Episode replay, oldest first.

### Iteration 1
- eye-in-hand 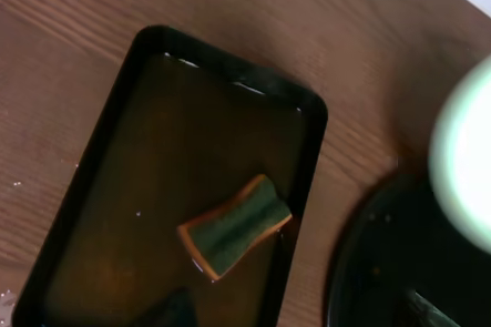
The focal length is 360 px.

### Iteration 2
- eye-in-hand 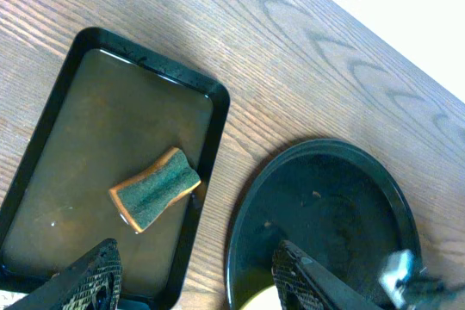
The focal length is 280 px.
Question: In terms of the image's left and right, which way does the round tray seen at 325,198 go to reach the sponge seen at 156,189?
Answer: left

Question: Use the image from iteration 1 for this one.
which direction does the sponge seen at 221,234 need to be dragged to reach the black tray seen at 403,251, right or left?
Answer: right

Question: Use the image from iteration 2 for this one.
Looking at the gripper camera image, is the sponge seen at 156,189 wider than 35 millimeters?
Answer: yes

